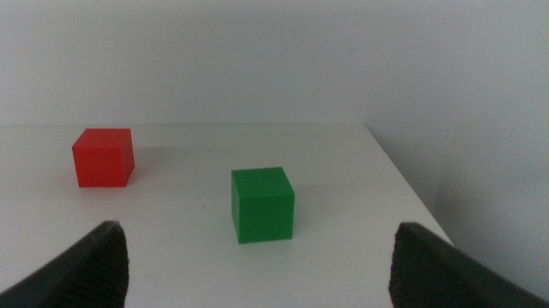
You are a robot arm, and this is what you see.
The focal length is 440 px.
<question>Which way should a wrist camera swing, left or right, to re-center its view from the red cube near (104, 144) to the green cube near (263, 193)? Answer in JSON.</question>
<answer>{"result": "right"}</answer>
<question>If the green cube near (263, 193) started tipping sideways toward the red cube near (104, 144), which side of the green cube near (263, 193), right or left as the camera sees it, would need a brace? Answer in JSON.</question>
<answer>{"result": "left"}</answer>
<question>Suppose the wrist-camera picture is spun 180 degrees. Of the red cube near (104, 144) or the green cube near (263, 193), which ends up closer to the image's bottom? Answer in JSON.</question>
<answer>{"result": "the red cube"}</answer>
